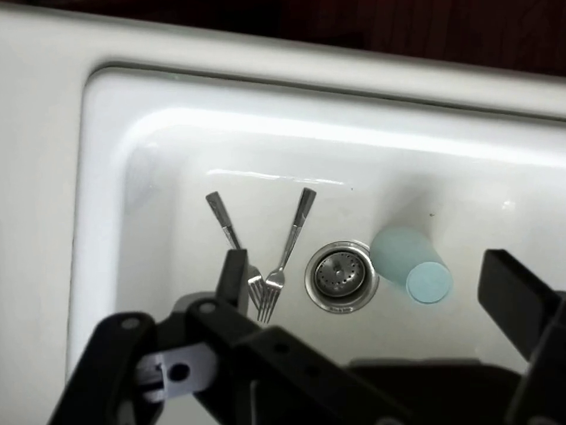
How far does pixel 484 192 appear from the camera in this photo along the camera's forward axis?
2.147 feet

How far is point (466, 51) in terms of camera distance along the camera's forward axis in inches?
54.46

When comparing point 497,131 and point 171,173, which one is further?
point 171,173

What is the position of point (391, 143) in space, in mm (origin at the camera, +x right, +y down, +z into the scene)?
(109, -69, 435)

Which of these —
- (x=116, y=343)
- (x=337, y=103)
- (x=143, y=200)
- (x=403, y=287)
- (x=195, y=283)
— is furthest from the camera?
(x=195, y=283)

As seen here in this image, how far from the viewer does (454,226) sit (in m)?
0.665

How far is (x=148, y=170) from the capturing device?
486mm

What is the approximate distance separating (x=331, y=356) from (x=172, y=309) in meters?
0.265

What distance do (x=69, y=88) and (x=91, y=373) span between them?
40.6cm

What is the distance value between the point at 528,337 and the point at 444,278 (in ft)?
1.391

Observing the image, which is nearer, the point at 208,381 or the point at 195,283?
the point at 208,381

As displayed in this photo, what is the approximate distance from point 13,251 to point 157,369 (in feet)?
1.350

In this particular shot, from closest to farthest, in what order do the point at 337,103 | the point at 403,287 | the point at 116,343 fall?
the point at 116,343 → the point at 337,103 → the point at 403,287

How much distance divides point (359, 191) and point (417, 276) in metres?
0.166

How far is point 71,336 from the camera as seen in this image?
44.9cm

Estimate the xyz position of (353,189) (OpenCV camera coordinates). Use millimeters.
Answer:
(106, -35, 649)

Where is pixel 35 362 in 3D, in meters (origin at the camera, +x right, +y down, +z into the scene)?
(-0.262, 0.159, 0.458)

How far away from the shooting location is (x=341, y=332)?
2.280 ft

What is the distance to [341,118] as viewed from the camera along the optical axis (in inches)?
16.84

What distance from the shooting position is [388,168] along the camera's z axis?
64.5 cm

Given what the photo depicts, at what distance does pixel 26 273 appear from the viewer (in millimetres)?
446

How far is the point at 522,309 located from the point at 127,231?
404 millimetres
